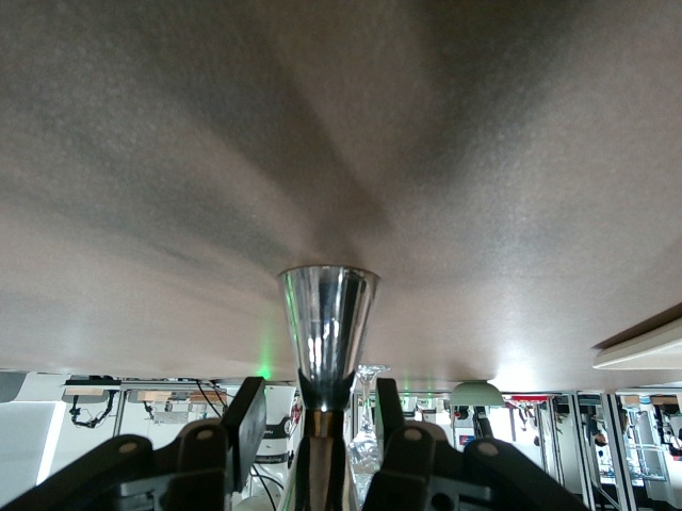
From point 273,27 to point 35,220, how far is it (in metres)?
0.095

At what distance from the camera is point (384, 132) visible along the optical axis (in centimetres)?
7.1

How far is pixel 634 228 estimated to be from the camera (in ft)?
0.355

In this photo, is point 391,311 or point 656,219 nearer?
point 656,219

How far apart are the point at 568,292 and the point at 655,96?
0.127 meters

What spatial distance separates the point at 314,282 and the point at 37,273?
107mm

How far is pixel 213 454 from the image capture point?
10.7 centimetres

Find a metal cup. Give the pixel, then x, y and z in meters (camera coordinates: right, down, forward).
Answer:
[329,325], at (-0.005, 0.023, 0.144)

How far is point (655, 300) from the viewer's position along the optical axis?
0.605ft

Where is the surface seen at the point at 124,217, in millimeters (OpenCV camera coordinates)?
(-57, -11, 106)

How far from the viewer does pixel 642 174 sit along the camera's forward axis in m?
0.082

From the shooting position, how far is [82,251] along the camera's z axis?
0.132 metres

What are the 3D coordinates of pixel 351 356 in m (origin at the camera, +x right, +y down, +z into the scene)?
(0.002, 0.034, 0.148)

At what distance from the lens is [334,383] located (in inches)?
5.62

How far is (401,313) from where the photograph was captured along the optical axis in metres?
0.219

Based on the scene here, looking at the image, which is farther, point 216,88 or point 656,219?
point 656,219

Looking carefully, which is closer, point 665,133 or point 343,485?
point 665,133
